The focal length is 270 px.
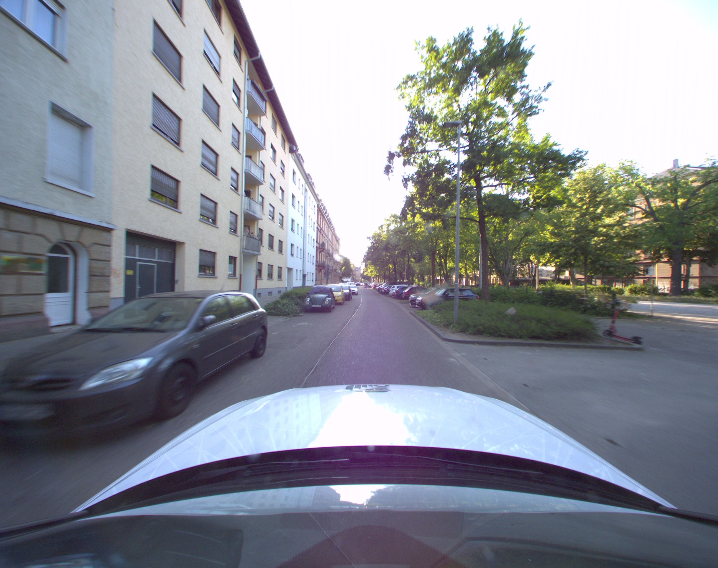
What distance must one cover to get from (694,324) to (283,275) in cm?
2905

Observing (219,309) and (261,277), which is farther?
(261,277)

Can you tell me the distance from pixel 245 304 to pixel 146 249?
8.11 metres

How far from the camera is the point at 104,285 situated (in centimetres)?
822

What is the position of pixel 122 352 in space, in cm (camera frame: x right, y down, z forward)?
(-260, 75, 290)

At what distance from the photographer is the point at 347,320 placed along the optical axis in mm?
11661

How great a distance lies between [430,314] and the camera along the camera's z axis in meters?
12.0

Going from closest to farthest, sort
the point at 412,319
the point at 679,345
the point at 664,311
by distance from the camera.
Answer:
the point at 679,345 < the point at 412,319 < the point at 664,311

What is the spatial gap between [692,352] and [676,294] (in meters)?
34.4

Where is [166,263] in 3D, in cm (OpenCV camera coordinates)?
(-871, -83, 1186)

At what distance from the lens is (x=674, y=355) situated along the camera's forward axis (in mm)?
6335

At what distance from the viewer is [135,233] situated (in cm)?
972

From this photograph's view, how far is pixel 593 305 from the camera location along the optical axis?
1456cm

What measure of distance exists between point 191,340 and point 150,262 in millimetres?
9752

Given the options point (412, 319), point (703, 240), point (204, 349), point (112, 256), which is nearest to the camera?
point (204, 349)

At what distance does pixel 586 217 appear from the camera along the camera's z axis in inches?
568

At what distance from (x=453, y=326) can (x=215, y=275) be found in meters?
12.9

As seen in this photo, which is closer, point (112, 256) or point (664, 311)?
point (112, 256)

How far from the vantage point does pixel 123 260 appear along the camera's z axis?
893cm

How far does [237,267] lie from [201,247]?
14.1ft

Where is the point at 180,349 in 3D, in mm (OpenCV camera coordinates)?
(-2247, 802, 3284)

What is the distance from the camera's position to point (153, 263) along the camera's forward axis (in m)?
11.0

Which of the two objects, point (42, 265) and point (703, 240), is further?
point (703, 240)
